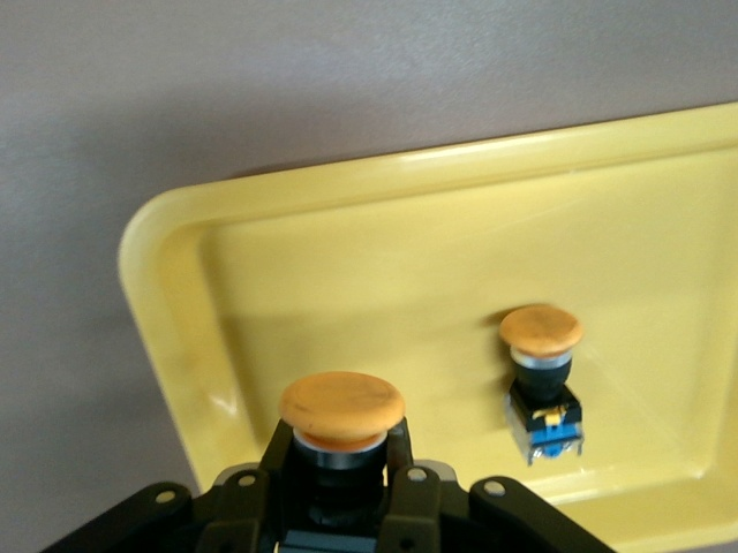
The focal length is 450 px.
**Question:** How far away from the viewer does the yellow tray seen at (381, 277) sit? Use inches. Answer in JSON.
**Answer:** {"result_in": 8.8}

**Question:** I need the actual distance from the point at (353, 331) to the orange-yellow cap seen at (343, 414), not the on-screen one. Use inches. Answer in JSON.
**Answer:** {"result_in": 4.0}

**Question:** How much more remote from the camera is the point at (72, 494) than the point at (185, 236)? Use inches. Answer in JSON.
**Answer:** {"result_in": 2.5}

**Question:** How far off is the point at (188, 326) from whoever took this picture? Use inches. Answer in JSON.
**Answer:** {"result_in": 8.1}

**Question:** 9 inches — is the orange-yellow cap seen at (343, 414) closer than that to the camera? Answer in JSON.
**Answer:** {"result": true}

